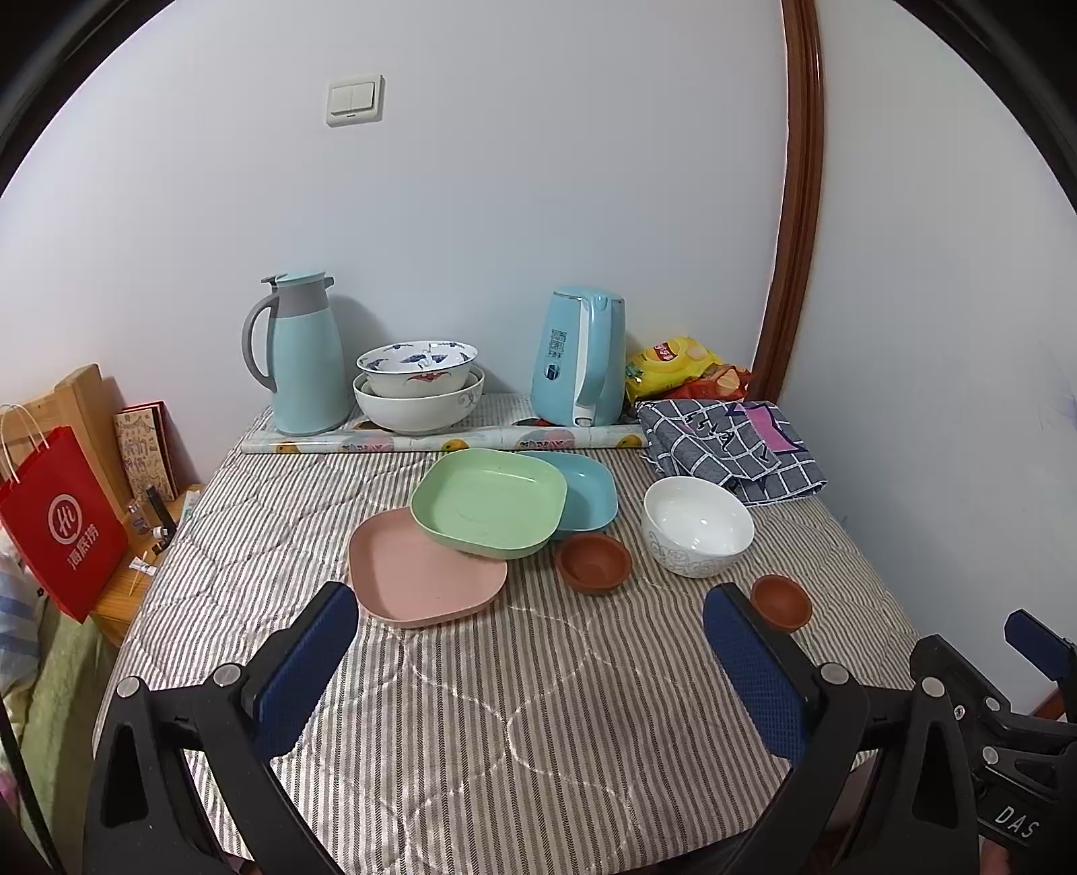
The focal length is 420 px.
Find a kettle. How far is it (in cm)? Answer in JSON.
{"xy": [577, 384], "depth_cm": 57.9}
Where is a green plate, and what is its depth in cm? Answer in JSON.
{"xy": [484, 503], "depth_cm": 42.7}
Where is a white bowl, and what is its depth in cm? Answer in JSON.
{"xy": [697, 527], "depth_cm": 43.9}
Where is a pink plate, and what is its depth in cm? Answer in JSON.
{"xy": [409, 581], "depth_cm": 37.3}
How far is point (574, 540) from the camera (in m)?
0.40
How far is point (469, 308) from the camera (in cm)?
65.1
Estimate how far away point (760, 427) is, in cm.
57.3
